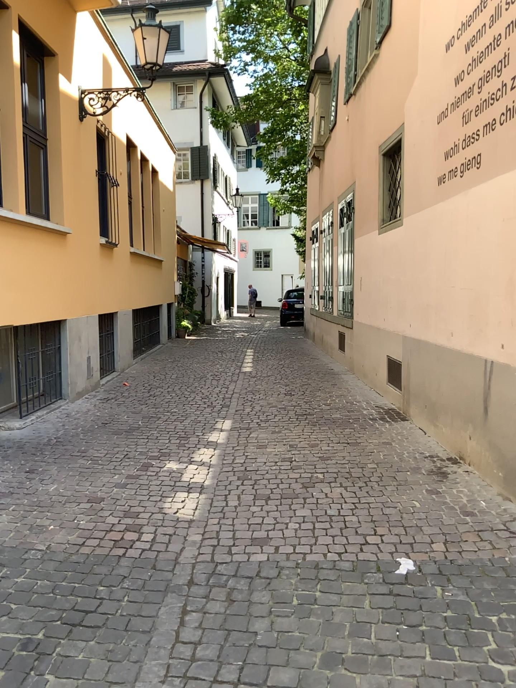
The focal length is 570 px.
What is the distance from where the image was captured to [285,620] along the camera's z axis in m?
2.58

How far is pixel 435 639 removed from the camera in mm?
2412

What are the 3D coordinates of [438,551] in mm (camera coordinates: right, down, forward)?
(991, 1157, 3170)

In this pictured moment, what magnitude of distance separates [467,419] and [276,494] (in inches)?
65.4

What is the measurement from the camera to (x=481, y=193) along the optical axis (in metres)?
4.28

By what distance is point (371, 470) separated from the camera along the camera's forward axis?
4.53 metres

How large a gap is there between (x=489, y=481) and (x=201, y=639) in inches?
103

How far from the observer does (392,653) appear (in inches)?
91.9

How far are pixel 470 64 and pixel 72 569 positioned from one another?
174 inches

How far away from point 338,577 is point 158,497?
5.22 ft

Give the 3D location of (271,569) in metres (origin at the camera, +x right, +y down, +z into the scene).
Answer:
(0.07, 1.21, 3.04)

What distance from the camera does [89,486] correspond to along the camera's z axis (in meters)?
4.20

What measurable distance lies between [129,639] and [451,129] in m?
4.32

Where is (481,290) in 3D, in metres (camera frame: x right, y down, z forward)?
(1.67, -0.39, 4.31)

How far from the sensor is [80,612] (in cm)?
262

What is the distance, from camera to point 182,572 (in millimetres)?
3020

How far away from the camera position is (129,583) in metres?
2.90
